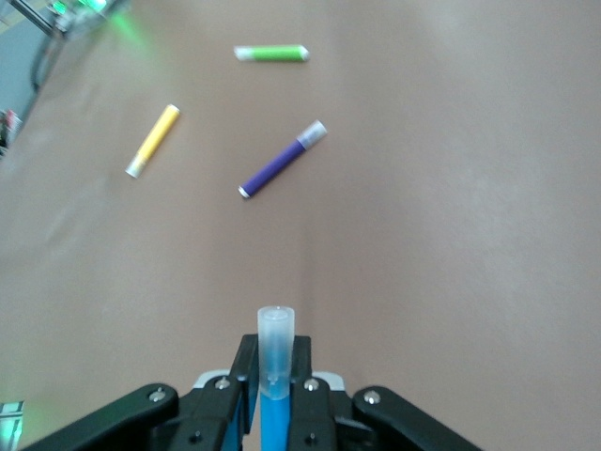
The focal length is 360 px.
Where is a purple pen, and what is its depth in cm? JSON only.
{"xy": [315, 132], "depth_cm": 44.9}
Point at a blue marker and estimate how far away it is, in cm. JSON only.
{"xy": [276, 319], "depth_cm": 15.1}
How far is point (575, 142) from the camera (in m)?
0.328
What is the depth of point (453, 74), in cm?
40.9
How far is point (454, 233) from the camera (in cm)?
34.1
